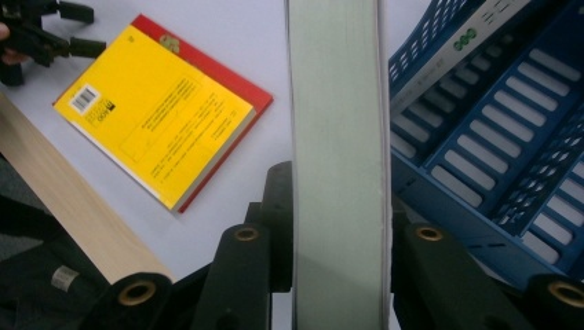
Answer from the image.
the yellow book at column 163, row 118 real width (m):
0.144
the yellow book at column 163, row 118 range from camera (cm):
35.1
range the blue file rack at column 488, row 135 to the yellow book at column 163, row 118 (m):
0.369
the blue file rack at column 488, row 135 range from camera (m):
0.328
